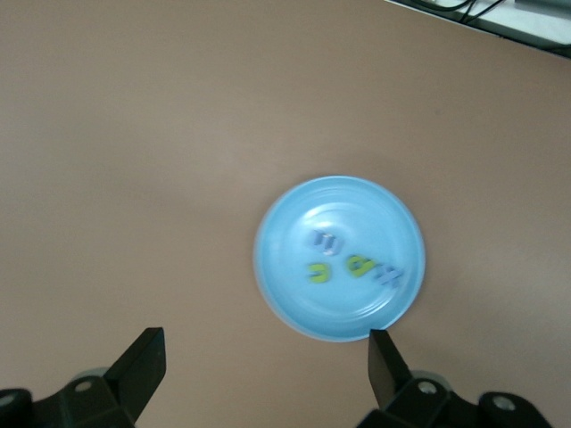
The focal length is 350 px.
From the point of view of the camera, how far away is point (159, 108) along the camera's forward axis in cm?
48.8

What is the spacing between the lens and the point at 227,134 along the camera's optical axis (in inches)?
18.47

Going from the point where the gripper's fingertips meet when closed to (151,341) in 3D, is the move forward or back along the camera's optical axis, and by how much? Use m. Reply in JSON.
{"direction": "back", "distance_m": 0.028}

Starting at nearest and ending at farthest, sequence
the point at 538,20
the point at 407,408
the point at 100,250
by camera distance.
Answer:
1. the point at 407,408
2. the point at 538,20
3. the point at 100,250

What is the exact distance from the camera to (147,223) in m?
0.49

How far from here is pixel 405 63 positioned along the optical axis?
0.43 m

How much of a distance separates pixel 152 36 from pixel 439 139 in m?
0.42

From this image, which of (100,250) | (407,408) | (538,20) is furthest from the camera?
(100,250)

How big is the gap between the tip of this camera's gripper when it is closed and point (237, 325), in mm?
316

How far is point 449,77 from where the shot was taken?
418 mm

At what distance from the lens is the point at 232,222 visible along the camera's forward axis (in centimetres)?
46.6

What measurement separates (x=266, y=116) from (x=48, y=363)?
489 mm

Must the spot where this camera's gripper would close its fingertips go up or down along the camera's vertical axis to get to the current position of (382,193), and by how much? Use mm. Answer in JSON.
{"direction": "up", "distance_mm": 92}

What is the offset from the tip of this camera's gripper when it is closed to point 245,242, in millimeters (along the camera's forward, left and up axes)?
(299, 46, 29)

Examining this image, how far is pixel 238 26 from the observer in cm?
46.8

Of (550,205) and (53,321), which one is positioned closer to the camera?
(550,205)

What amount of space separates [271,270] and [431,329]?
0.21 m

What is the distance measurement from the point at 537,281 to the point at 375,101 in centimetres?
28.8

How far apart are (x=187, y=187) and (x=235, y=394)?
0.946 ft

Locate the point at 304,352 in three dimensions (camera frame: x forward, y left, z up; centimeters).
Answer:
(44.7, -2.1, -17.5)

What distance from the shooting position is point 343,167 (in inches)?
17.34

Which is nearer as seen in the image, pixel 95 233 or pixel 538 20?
pixel 538 20

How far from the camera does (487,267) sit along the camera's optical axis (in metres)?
0.41

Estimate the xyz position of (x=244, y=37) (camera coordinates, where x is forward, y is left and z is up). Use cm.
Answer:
(46.6, 5.9, 24.4)

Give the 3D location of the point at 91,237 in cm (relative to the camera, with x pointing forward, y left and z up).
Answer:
(50.5, 28.9, -2.9)

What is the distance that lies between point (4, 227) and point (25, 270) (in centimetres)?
7.6

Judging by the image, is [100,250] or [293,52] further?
[100,250]
